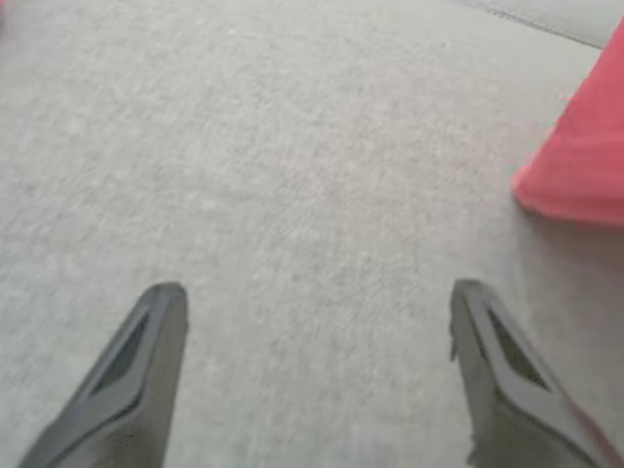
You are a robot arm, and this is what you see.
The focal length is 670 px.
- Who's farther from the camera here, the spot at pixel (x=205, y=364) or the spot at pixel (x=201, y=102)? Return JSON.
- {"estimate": "spot at pixel (x=201, y=102)"}
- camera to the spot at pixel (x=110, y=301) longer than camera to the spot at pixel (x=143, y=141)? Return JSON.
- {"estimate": false}
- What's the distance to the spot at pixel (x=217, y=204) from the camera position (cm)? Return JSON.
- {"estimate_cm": 20.0}
